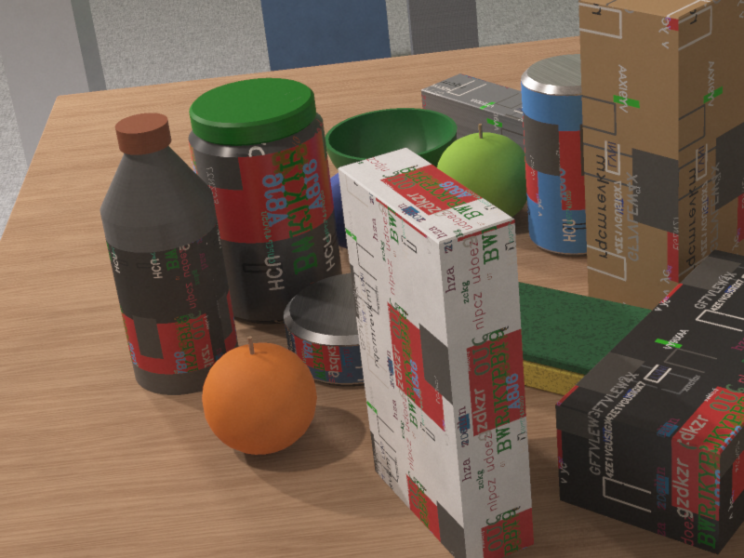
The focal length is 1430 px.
### how far the box at (441,351) from the bottle at (166,261)
(in cm) Roughly is fine.
24 centimeters

### Give me the range from the camera to point (291,127). (in cm) Roughly is fine.
86 centimeters

### Estimate depth: the bottle at (166,261). (in cm) Roughly is fine.
81 centimeters

### From the camera, how far is the jar at (267,191), in cm? Roughly is fine.
87 centimeters

### Could you estimate how far the box at (441,351) is from the camera, in cm? Roughly is fine.
63 centimeters

### Would point (232,156) be farther from the viewpoint than point (385,409)? True or false?
True

### Camera distance of point (336,154), in cm? Roughly is fine.
105 centimeters

### Tell me if point (387,395) is beyond 100 centimeters from the camera. True or false?
False

